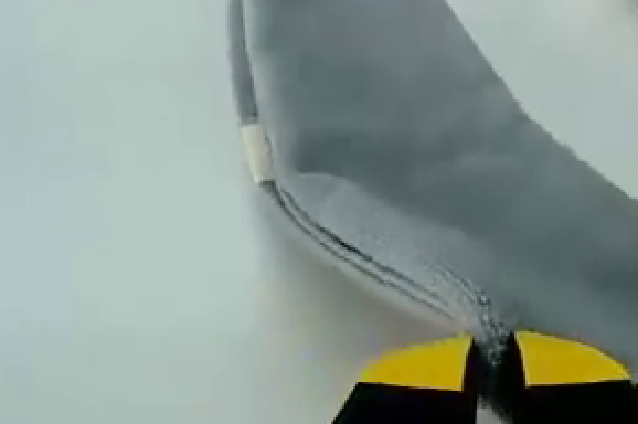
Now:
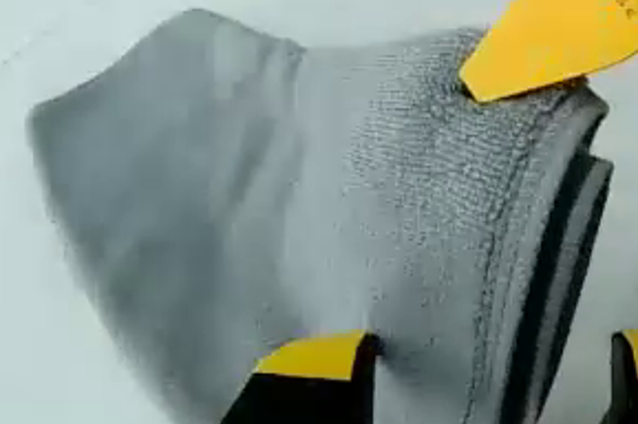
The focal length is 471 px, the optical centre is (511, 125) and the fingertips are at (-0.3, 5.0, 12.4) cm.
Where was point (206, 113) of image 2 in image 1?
[425, 78]
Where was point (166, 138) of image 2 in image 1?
[385, 70]
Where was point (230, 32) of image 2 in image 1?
[459, 33]
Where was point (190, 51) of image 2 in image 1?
[421, 21]
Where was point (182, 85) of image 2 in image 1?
[409, 41]
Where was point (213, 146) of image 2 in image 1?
[425, 107]
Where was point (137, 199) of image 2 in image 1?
[345, 96]
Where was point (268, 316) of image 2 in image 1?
[439, 265]
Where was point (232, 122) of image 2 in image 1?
[447, 104]
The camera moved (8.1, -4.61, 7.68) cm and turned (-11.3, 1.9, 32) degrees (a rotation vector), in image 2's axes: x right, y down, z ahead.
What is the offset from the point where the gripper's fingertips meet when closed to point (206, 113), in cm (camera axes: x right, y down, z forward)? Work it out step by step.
Match in image 1: (425, 78)
Lens distortion: too large to triangulate
Depth: about 22.6 cm
Right of the camera: about -17.3 cm
Down from the camera: about -0.7 cm
Offset = (right, down, depth) - fingertips = (-17.3, -0.7, 22.6) - (-0.3, 5.0, 12.4) = (-17.0, -5.7, 10.2) cm
If I closed now, would that point be between the fingertips? no
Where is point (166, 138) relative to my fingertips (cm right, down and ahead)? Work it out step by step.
Match in image 1: (385, 70)
Lens distortion: too large to triangulate
Depth: about 21.4 cm
Right of the camera: about -19.6 cm
Down from the camera: about 0.7 cm
Offset = (right, down, depth) - fingertips = (-19.6, 0.7, 21.4) - (-0.3, 5.0, 12.4) = (-19.3, -4.3, 9.0) cm
If I closed now, would that point be between the fingertips? no
